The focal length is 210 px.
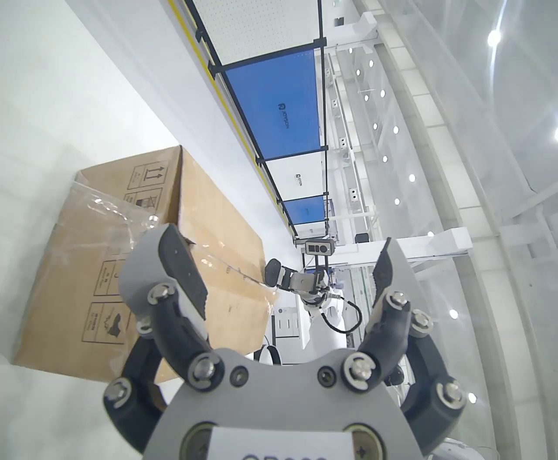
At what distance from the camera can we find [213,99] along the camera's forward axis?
79.69 inches

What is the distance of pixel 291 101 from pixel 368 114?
5560 mm

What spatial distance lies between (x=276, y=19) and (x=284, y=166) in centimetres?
192.5

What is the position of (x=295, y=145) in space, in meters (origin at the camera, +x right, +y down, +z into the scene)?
(0.172, -1.259, 3.086)

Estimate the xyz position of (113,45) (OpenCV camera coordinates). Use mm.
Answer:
(-874, -947, 970)

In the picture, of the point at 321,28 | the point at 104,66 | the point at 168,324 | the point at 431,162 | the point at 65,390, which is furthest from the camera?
the point at 431,162

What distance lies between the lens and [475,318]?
13.627 feet

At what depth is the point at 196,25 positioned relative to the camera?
5.732ft

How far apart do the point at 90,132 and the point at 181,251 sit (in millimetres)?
332

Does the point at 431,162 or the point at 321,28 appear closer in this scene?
the point at 321,28

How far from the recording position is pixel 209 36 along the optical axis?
177.6 cm

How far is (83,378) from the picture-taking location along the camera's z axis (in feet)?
0.485

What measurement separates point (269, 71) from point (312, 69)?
0.453 meters

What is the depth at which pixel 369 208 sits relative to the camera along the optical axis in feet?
21.511

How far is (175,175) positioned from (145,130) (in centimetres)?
26.2

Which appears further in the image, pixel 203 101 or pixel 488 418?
pixel 488 418

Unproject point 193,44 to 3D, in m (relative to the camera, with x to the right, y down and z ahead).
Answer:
(-0.791, -1.614, 1.713)

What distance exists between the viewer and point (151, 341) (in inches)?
3.04

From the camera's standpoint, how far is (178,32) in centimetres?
150.8

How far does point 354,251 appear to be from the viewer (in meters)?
6.046

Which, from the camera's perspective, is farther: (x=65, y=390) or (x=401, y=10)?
(x=401, y=10)

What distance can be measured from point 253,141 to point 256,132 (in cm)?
16.9

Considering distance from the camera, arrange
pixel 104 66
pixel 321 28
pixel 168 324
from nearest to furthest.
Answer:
pixel 168 324 < pixel 104 66 < pixel 321 28
